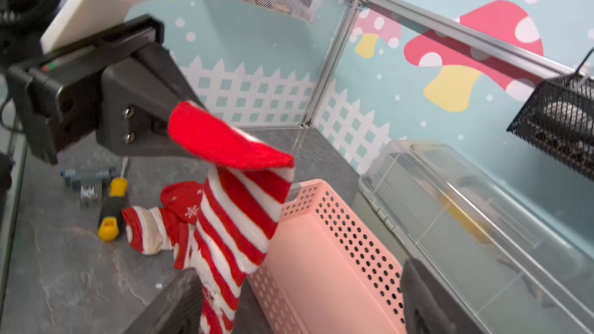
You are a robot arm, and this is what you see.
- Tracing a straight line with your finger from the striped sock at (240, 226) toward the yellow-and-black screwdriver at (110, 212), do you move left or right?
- Left
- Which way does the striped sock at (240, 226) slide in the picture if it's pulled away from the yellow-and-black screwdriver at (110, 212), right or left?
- Right
